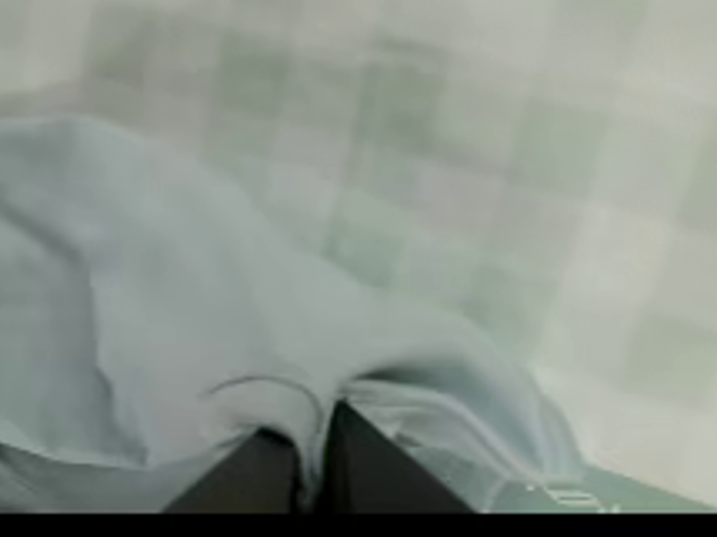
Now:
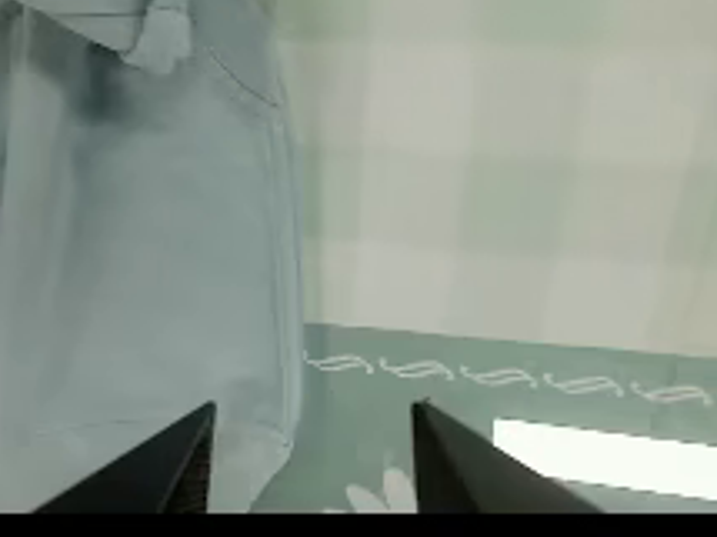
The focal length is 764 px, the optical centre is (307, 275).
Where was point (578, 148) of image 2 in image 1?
out of view
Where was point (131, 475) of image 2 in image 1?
on the gripper
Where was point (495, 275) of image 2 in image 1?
out of view
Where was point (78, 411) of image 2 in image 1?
hidden
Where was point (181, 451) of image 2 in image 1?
on the gripper
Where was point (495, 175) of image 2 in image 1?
out of view
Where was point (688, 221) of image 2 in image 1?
out of view
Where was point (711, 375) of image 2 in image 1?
out of view
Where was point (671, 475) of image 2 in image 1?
out of view
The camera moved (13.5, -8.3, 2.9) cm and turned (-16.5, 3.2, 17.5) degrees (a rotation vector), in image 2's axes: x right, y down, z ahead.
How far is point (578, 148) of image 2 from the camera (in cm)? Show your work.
Same point in image 1: out of view, so can't triangulate
Estimated depth: about 29.7 cm
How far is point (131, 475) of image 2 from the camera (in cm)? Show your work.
Same point in image 1: it moves with the camera, so can't triangulate
Estimated depth: about 14.6 cm
